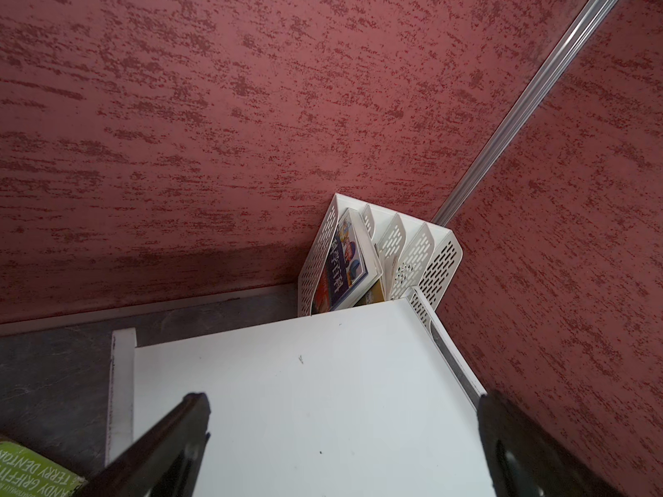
nearer to lens (pixel column 203, row 239 / pixel column 550, row 206)	pixel column 203, row 239
estimated 3D distance, pixel column 392, row 386 to pixel column 157, row 283	52cm
camera-to-pixel column 657, row 201 distance	49cm
